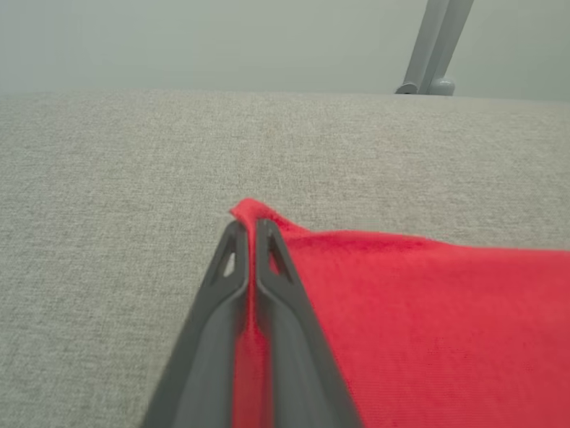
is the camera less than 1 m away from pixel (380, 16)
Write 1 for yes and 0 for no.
1
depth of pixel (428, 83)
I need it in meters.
Pixel (428, 83) sits about 0.611 m away.
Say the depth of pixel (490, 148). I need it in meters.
About 0.235 m from the camera.
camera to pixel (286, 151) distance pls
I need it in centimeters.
Roughly 21.8 cm from the viewpoint.
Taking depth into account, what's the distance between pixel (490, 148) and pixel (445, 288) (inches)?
~5.2 in
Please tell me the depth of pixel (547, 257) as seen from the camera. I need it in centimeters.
Roughly 15.9 cm from the viewpoint.
